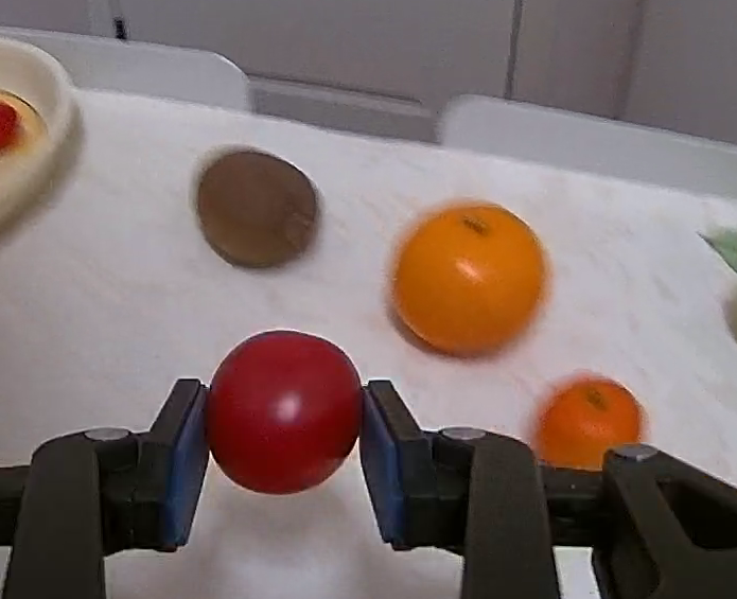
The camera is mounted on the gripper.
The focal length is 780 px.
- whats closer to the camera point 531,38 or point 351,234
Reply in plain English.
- The nearer one is point 351,234.
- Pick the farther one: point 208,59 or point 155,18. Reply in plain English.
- Point 155,18 is the farther one.
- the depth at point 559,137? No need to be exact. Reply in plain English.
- 372 mm or so.
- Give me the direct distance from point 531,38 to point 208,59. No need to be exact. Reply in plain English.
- About 966 mm apart.
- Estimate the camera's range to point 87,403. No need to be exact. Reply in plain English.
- Point 87,403 sits about 286 mm away.
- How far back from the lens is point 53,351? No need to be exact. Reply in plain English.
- The depth is 303 mm.
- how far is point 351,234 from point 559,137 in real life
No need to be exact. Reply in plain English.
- About 113 mm apart.
